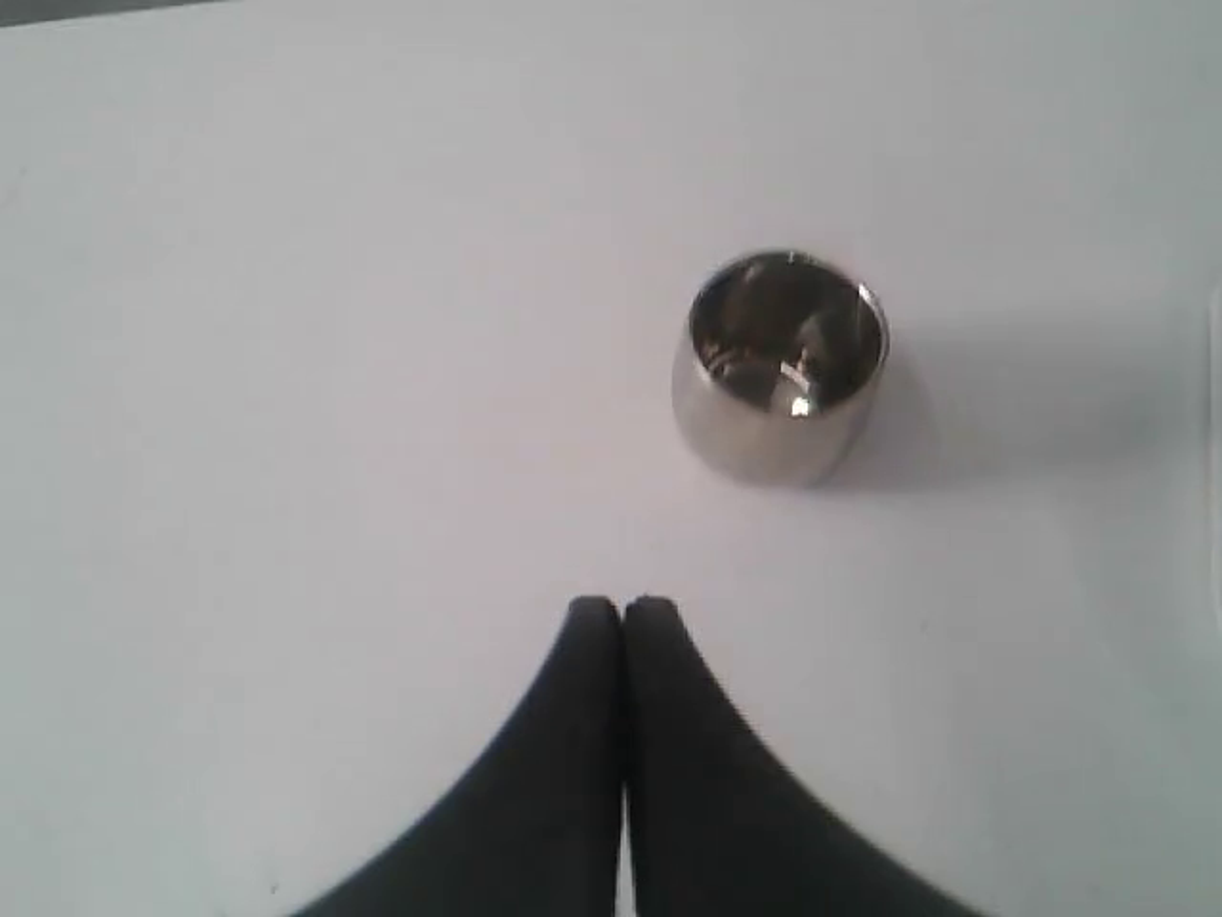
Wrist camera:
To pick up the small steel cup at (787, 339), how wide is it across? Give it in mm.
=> 69 millimetres
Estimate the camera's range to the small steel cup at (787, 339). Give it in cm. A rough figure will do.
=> 37 centimetres
